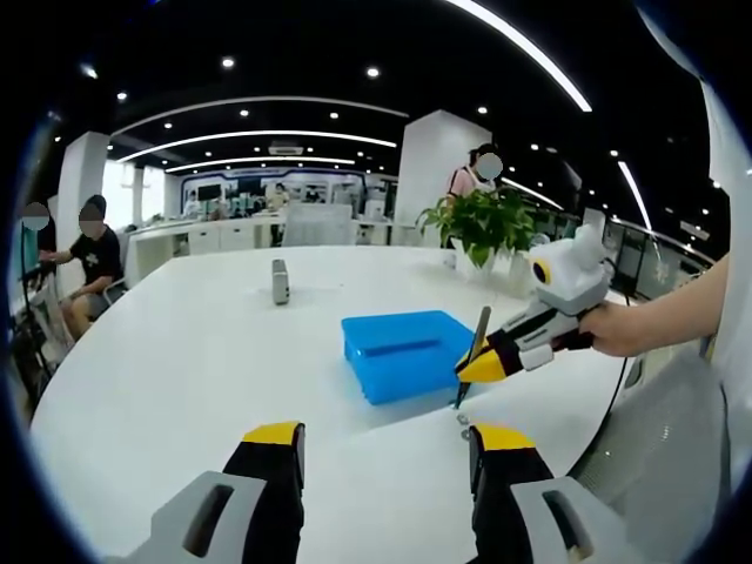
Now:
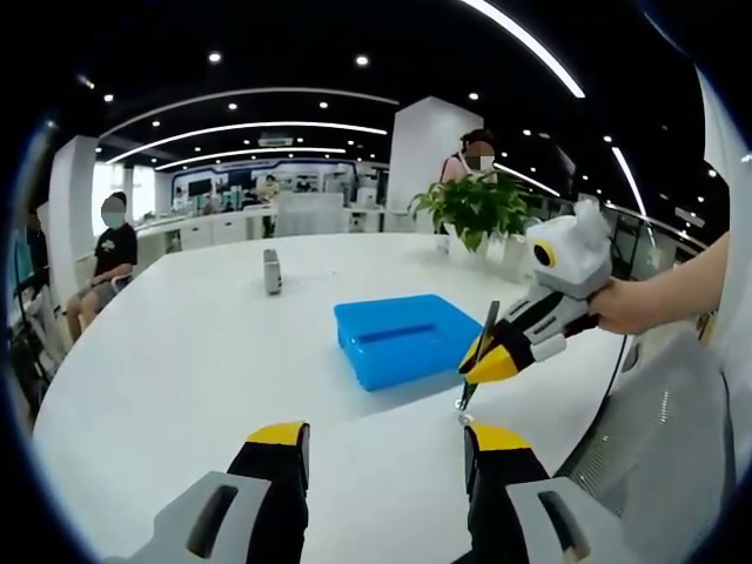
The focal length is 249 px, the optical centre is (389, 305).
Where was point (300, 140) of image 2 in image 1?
[310, 150]
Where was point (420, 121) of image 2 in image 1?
[429, 134]
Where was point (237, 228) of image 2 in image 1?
[246, 235]
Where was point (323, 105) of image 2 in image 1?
[333, 115]
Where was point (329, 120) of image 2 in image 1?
[339, 131]
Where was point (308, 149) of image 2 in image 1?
[317, 159]
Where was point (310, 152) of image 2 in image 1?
[320, 162]
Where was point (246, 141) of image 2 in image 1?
[256, 148]
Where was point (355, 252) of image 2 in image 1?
[362, 264]
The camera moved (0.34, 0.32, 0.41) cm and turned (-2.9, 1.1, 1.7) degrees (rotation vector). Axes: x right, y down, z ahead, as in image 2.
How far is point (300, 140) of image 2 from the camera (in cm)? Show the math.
Same point in image 1: (310, 150)
Lens distortion: too large to triangulate
Depth by eye ~ 395.0 cm
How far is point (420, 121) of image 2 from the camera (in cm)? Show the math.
Same point in image 1: (429, 134)
Lens distortion: too large to triangulate
Depth by eye ~ 265.3 cm
